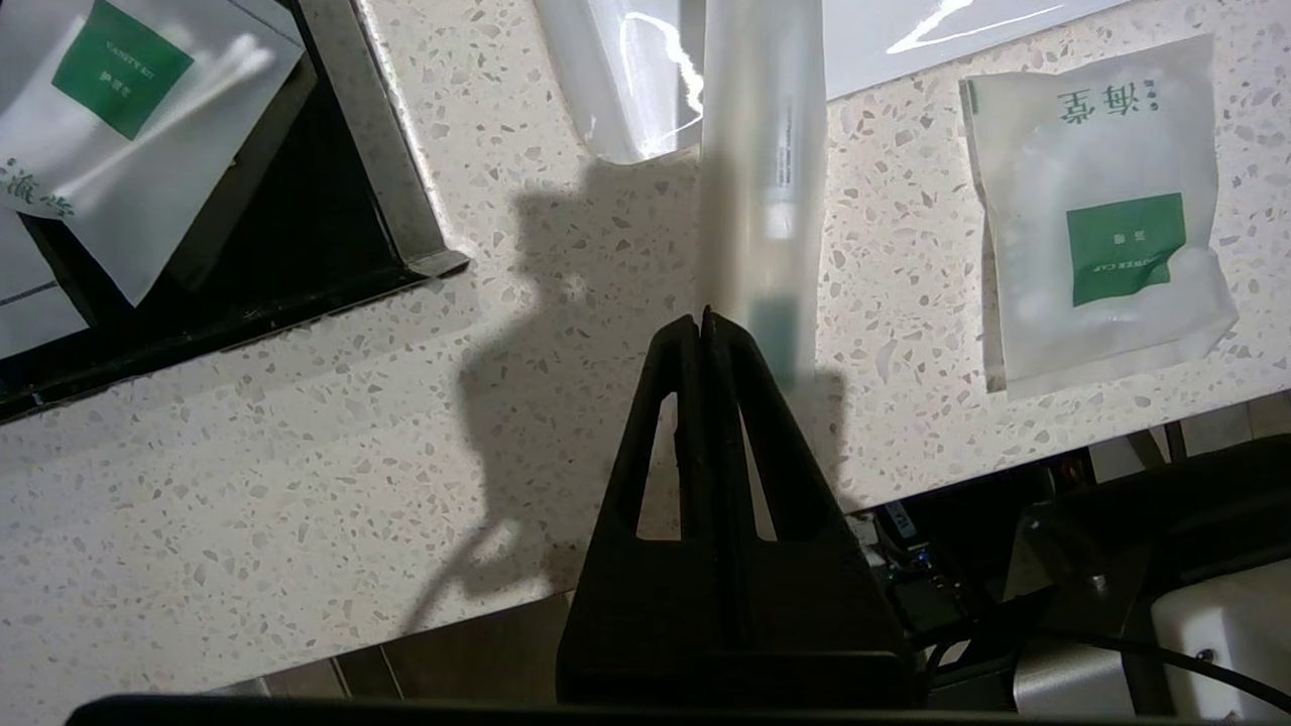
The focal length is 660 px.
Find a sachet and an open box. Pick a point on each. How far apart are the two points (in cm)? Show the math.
Sachet: at (1098, 216), depth ~ 17.9 cm
Open box: at (394, 192), depth ~ 17.6 cm
Gap across the image ~ 19.2 cm
Depth gap = 17.9 - 17.6 = 0.3 cm
Straight-line distance = sqrt(gap across the image**2 + depth gap**2) = sqrt(19.2**2 + 0.3**2) = 19.2 cm
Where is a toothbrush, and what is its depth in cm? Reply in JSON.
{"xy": [764, 171], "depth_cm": 18.7}
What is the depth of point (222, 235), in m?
0.204
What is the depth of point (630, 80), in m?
0.196
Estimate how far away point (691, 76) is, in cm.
19.6
